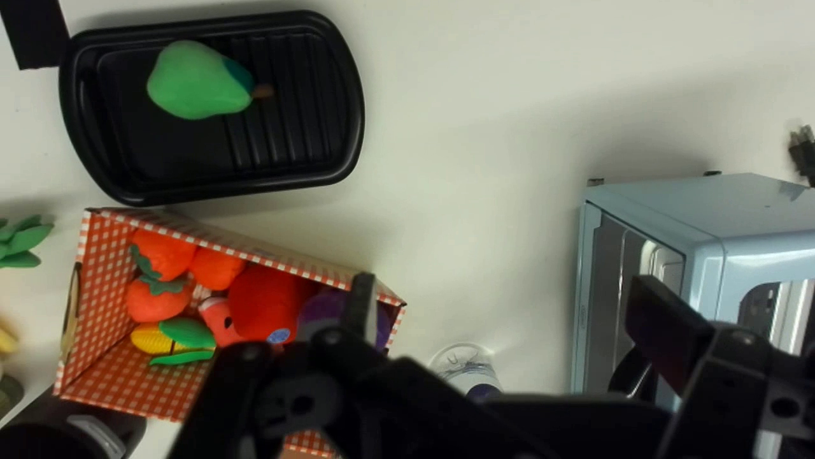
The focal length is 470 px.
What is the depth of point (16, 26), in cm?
39.6
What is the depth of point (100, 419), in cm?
45.2
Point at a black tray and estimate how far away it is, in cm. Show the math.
Location: (160, 158)
Endpoints: (65, 123), (361, 95)
Size in pixels = sqrt((361 - 65)^2 + (123 - 95)^2) = 297 px
Actual size ≈ 25.2 cm
Depth = focal length * actual size / size in pixels = 470 * 25.2 / 297 = 39.9 cm
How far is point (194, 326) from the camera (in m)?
0.472
